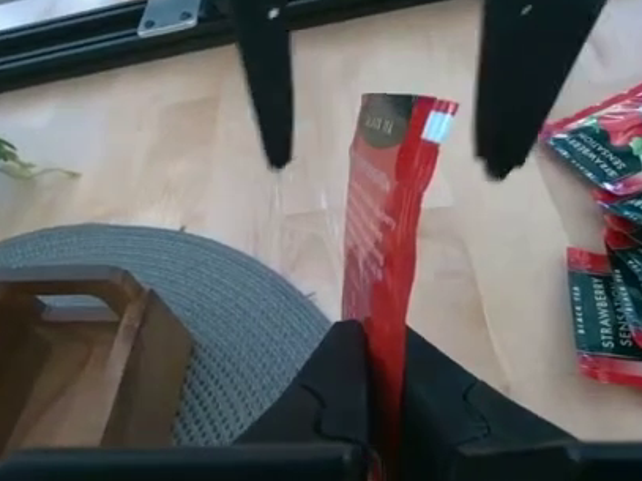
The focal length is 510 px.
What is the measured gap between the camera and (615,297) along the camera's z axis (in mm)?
211

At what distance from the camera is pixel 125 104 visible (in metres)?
0.389

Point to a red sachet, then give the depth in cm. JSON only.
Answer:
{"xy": [388, 213], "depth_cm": 8.1}

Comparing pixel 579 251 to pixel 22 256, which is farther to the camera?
pixel 22 256

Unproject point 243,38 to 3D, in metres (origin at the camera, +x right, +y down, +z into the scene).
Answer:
(-0.014, -0.036, 0.092)

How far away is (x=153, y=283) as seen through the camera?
27.3 cm

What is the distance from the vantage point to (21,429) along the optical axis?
21.6 cm

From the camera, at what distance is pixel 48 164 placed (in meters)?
0.362

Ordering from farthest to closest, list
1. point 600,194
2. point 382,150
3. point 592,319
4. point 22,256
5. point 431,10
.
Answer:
1. point 431,10
2. point 22,256
3. point 600,194
4. point 592,319
5. point 382,150

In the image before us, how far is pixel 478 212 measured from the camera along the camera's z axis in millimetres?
262

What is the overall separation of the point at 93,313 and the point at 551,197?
23.2cm

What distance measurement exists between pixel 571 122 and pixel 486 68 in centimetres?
19.9

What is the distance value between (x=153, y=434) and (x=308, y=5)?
0.326 m

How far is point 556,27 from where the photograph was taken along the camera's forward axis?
96 millimetres

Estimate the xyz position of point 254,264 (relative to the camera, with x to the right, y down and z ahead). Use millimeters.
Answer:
(-35, 12, 268)

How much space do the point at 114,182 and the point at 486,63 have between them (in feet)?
0.922

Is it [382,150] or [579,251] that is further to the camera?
[579,251]

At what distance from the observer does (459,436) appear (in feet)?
0.198
